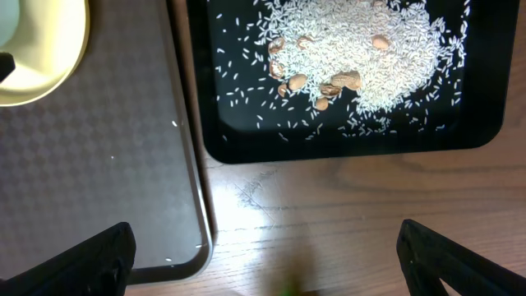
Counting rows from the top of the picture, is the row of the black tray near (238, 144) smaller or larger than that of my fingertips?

Smaller

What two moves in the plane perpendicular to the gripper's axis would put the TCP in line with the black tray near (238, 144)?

Left 0.024 metres / down 0.045 metres

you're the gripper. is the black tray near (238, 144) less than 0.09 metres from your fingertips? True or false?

False

